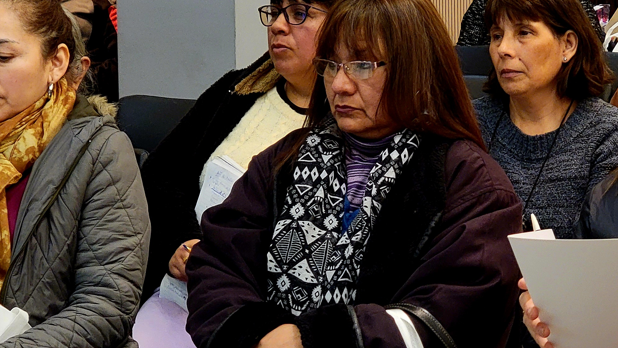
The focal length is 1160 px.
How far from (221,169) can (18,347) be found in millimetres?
904

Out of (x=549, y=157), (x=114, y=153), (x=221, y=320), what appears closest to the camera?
(x=221, y=320)

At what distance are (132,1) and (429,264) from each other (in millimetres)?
2211

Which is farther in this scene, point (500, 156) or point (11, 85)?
point (500, 156)

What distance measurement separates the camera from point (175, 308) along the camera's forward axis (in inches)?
115

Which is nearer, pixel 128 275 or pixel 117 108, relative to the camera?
pixel 128 275

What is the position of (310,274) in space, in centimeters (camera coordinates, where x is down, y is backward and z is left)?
(19, -215, 0)

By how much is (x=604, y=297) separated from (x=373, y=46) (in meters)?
0.85

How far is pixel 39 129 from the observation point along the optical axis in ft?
8.50

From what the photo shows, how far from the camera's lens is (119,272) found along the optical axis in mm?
2439

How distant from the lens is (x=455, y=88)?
229 cm

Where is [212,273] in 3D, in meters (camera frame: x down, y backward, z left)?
(0.19, -2.22, 0.18)

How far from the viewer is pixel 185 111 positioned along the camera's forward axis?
3.35 m

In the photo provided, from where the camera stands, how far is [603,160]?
9.66 ft

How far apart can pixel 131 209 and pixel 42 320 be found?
0.29 meters

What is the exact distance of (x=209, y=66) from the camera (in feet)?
12.6

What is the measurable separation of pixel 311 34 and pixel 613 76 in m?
0.89

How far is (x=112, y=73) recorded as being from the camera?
4602mm

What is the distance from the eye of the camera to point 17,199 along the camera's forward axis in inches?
101

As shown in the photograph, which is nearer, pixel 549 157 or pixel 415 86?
pixel 415 86

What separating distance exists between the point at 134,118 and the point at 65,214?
0.92m

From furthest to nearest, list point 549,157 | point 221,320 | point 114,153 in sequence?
point 549,157, point 114,153, point 221,320

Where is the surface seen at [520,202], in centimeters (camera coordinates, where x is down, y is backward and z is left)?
(5, -221, -41)
